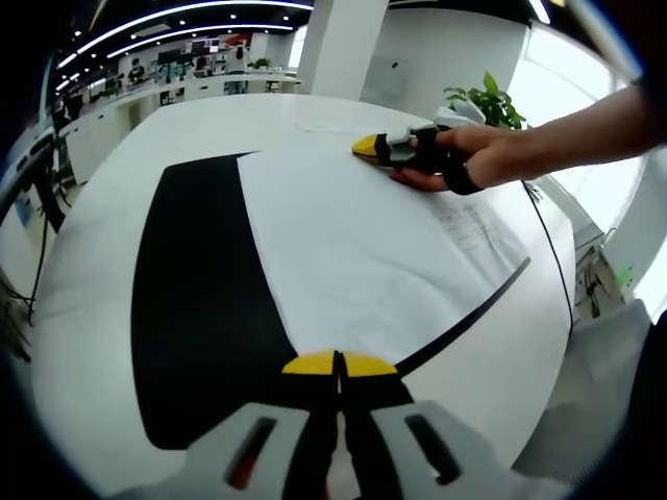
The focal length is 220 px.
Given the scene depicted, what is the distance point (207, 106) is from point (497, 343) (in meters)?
0.851

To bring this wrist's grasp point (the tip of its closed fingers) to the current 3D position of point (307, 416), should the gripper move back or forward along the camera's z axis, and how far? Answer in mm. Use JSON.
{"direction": "back", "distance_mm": 60}

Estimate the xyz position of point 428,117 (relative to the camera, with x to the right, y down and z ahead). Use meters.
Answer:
(1.197, -1.719, 2.278)

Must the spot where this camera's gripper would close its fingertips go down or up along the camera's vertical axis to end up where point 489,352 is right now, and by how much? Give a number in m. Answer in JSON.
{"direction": "down", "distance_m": 0.030}

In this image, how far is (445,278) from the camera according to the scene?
17.7cm

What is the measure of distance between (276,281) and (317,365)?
72 millimetres

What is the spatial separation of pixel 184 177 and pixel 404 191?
0.284 m

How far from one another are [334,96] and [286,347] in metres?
3.052

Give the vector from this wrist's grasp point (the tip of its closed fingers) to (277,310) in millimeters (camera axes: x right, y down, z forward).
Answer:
(-41, -19, 20)

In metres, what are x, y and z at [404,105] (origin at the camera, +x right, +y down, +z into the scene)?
(0.966, -2.032, 2.497)

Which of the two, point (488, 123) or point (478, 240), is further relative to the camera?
point (488, 123)

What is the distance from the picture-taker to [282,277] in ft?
0.496

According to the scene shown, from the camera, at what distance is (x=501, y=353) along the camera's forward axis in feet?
0.459

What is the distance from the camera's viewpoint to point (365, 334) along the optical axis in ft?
0.436

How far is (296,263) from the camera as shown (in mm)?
163

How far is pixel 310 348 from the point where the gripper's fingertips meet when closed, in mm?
20

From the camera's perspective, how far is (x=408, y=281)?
168 millimetres

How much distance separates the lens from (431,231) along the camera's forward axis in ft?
0.724

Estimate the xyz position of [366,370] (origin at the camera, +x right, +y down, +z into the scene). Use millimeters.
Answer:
(14, 55, 89)

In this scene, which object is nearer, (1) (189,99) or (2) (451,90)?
(2) (451,90)

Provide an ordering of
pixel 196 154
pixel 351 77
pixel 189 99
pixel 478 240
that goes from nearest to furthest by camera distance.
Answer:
pixel 478 240
pixel 196 154
pixel 189 99
pixel 351 77

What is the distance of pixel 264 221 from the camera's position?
0.616 ft

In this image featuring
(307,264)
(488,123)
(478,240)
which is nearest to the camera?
(307,264)

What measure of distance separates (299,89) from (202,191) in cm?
303.9

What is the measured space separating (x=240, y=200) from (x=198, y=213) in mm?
45

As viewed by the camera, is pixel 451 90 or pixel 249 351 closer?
pixel 249 351

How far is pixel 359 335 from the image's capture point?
13.2cm
